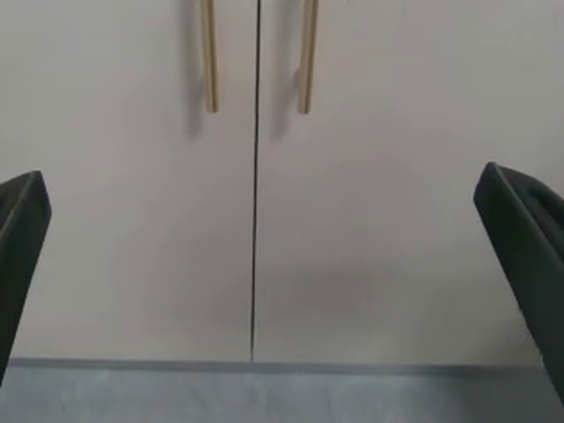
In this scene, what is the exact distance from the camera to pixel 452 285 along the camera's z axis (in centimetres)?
70.8

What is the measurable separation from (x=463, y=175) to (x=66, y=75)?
0.38 meters

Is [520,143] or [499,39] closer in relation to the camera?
[499,39]

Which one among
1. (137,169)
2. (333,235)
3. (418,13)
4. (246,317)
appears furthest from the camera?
(246,317)

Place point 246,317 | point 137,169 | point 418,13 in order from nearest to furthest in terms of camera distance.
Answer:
point 418,13 → point 137,169 → point 246,317

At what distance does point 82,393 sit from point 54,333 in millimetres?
173

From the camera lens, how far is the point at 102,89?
0.48m

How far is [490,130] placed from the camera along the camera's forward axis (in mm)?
548

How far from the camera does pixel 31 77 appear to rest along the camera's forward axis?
1.542 feet

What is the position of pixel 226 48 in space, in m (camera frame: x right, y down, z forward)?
(-0.046, -0.131, 0.466)

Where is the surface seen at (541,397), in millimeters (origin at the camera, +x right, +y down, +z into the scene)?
(393, 284, 927)

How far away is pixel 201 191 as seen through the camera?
1.886 feet

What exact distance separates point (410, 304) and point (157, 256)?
0.31m

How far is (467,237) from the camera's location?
2.128 ft

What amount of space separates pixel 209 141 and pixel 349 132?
0.420 ft

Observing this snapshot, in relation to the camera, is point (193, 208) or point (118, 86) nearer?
point (118, 86)

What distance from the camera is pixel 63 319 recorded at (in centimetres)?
71.1

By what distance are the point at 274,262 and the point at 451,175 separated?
0.21m

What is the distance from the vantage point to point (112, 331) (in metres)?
0.74

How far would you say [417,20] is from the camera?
1.518ft

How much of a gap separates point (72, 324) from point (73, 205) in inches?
8.58

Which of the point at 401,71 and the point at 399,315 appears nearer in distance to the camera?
the point at 401,71

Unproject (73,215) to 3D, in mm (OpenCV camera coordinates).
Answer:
(-218, 4, 586)
